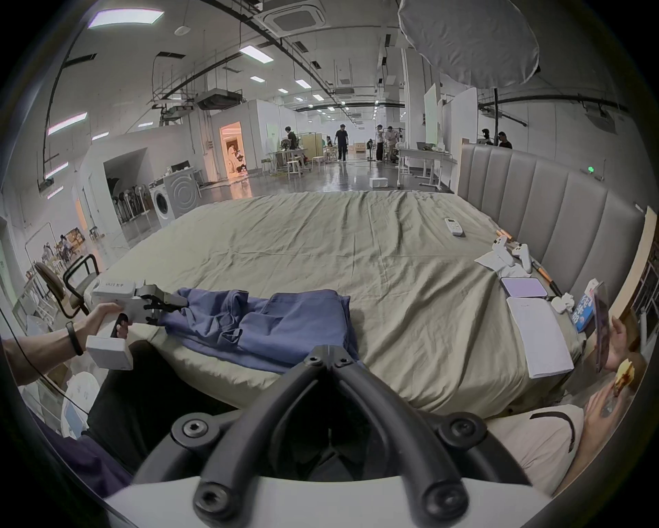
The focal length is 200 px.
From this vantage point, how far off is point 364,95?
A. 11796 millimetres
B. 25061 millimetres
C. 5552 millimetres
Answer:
C.
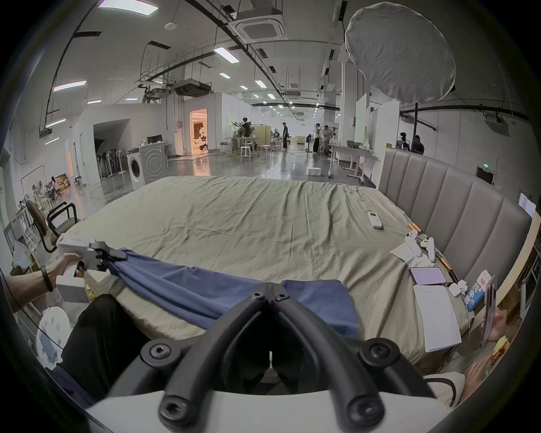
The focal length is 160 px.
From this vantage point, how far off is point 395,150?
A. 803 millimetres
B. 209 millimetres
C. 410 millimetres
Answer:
A.
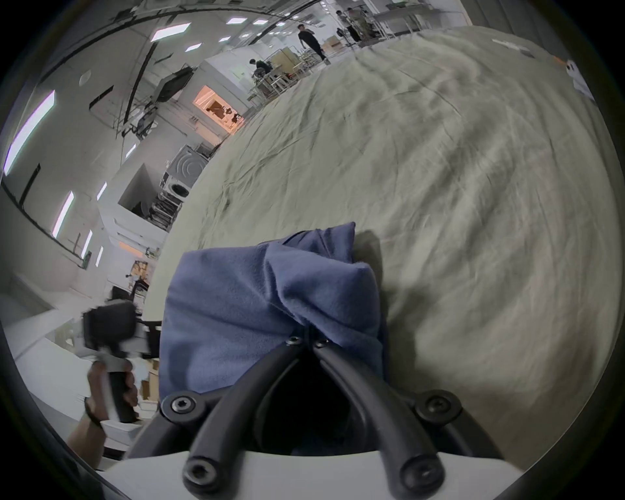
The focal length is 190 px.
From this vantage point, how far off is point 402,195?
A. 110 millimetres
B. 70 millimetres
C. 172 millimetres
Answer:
A.
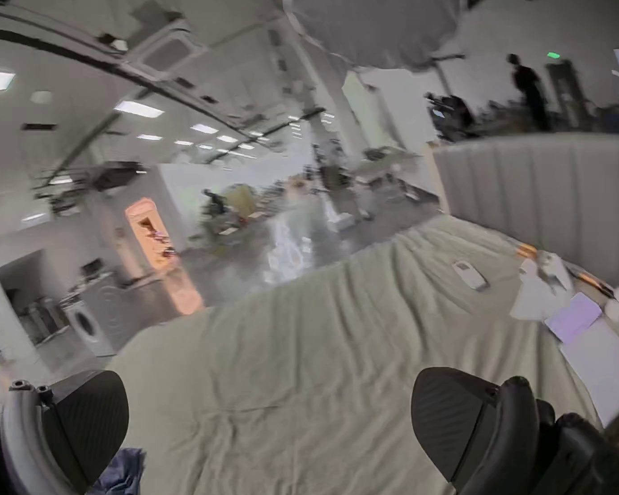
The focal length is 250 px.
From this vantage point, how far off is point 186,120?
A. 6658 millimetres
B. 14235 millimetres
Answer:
A.
